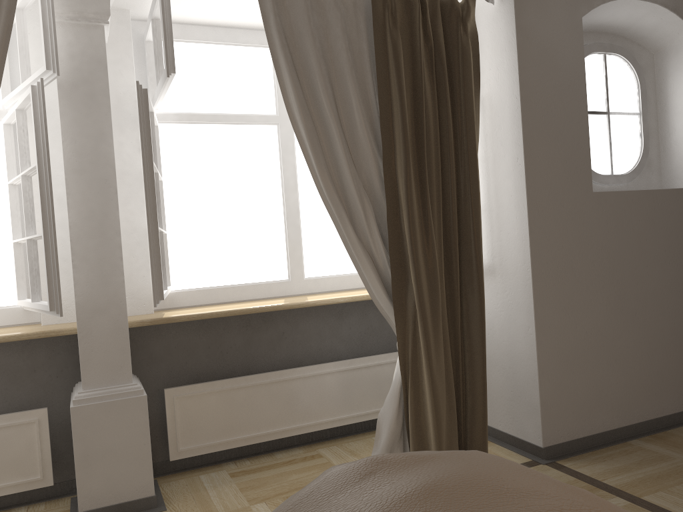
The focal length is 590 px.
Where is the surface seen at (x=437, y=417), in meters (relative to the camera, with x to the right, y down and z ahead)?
(0.41, 0.69, 2.53)

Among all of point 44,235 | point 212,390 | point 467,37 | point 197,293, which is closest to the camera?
point 44,235

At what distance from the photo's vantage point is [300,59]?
8.30ft

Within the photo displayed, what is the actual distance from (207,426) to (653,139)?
294 centimetres

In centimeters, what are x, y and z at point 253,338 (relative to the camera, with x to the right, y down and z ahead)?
(-47, 44, 314)

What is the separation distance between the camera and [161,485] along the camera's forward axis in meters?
2.80

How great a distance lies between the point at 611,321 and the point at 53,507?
2.77m

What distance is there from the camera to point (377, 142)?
8.65ft

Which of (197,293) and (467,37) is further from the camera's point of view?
(197,293)

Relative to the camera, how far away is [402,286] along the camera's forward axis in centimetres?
261

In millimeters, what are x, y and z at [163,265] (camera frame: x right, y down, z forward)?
(-824, 45, 2730)

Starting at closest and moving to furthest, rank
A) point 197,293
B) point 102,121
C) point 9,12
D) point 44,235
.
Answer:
1. point 9,12
2. point 44,235
3. point 102,121
4. point 197,293

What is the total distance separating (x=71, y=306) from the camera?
110 inches

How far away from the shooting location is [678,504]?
225cm

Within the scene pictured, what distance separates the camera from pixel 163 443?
9.69ft

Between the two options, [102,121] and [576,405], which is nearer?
[102,121]

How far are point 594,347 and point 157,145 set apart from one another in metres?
2.40

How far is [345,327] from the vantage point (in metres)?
3.35

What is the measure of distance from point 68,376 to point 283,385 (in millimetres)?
1036

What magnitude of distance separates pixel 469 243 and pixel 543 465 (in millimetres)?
1073

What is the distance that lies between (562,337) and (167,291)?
186 centimetres

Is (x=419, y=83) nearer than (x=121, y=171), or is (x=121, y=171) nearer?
(x=419, y=83)

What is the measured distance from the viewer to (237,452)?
310 centimetres
